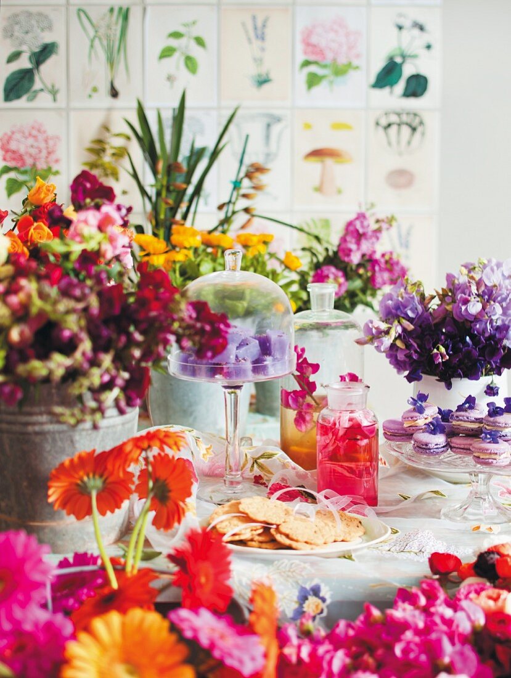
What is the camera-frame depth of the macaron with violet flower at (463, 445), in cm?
103.2
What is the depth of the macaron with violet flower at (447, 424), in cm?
109.3
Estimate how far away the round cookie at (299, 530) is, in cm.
91.9
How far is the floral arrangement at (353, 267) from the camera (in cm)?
189.2
